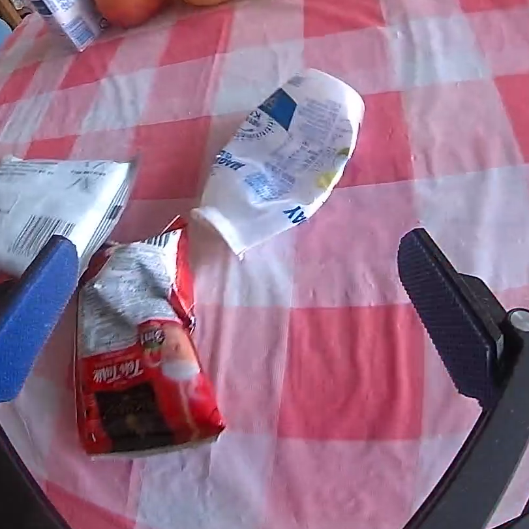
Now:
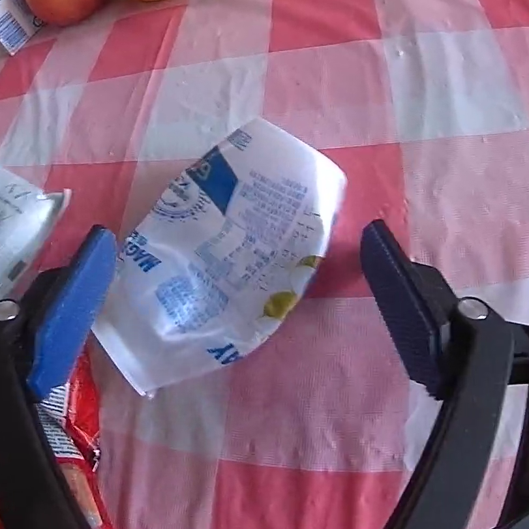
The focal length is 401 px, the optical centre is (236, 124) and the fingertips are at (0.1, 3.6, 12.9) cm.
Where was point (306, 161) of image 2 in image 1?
[339, 89]
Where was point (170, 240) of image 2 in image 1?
[249, 153]
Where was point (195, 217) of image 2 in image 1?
[266, 135]
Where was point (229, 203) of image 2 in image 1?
[290, 120]
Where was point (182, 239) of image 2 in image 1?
[258, 150]
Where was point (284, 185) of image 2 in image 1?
[326, 103]
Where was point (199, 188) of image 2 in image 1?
[268, 115]
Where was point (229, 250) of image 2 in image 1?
[291, 151]
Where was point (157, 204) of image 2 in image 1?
[237, 132]
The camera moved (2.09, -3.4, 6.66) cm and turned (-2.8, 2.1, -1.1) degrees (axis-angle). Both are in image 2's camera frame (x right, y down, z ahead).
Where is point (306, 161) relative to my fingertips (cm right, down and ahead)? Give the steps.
Same point in image 1: (339, 89)
Lens distortion: small
Without the rotation = (339, 89) rotated by (2.8, -2.1, 1.1) degrees = (325, 71)
Parallax in y = 71 − 161 = -90 px
Pixels from centre = 71 − 124 = -53 px
Depth = (focal length × move down − pixels from centre × move ahead) ÷ parallax = (401 × (-3.4) − (-53) × 6.66) ÷ (-90) = (-1363.4 − (-352.98)) ÷ (-90) = -1010.42 ÷ (-90) = 11.2 cm
Right of the camera = (x − centre x) × depth ÷ focal length = (306 − 236) × 11.2 ÷ 401 = 2.0 cm
Down from the camera = (y − centre y) × depth ÷ focal length = (161 − 124) × 11.2 ÷ 401 = 1.0 cm
From the fingertips = (right, down, depth) − fingertips = (2.0, 1.0, 11.2) − (0.1, 3.6, 12.9) = (1.9, -2.6, -1.7) cm
Between the fingers? no
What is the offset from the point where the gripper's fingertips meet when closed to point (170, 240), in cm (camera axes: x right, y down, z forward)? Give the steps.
Same point in image 1: (249, 153)
Lens distortion: small
Without the rotation = (249, 153) rotated by (2.8, -2.1, 1.1) degrees = (234, 133)
Parallax in y = 133 − 240 = -107 px
Pixels from centre = 133 − 124 = 9 px
Depth = (focal length × move down − pixels from centre × move ahead) ÷ parallax = (401 × (-3.4) − 9 × 6.66) ÷ (-107) = (-1363.4 − 59.94) ÷ (-107) = -1423.34 ÷ (-107) = 13.3 cm
Right of the camera ≈ -2.3 cm
Down from the camera ≈ 4.0 cm
From the fingertips = (right, down, depth) − fingertips = (-2.3, 4.0, 13.3) − (0.1, 3.6, 12.9) = (-2.4, 0.4, 0.4) cm
Between the fingers? maybe
